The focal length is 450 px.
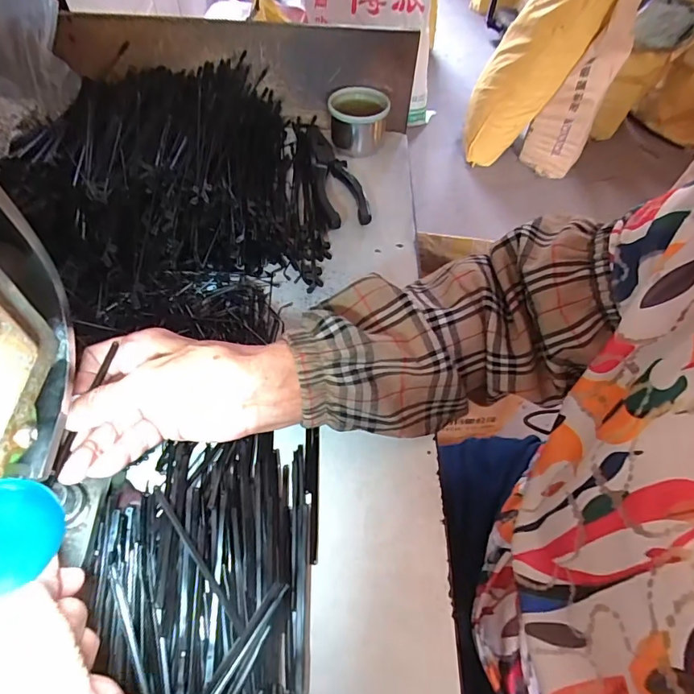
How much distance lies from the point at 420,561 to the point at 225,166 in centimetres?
38.4

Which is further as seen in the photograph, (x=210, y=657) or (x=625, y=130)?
(x=625, y=130)

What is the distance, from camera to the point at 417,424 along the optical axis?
0.319 m

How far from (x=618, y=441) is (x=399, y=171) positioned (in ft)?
1.291

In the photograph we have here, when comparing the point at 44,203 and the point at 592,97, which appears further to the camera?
the point at 592,97

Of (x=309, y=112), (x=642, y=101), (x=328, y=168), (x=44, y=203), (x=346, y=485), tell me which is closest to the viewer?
(x=346, y=485)

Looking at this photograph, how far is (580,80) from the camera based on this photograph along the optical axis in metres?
1.580

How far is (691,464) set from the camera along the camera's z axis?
20.9cm

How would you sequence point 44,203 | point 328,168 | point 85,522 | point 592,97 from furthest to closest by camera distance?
point 592,97 > point 328,168 > point 44,203 > point 85,522

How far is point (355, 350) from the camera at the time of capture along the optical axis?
0.924ft

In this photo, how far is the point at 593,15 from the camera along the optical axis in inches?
56.72

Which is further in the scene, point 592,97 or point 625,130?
point 625,130

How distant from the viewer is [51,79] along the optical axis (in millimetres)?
493

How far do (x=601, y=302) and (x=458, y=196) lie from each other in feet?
5.276

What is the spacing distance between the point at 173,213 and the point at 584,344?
0.337m

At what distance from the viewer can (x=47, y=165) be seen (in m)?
0.406

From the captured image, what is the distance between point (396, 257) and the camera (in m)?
0.449

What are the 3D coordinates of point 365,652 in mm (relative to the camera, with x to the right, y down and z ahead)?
(11, 176, 260)

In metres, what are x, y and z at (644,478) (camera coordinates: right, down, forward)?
(0.152, 0.067, 0.230)

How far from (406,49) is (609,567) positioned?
53.2cm

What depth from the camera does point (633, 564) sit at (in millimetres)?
237

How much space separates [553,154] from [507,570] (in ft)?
6.163

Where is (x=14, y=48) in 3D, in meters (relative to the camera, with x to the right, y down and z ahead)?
(-0.362, -0.324, 0.491)
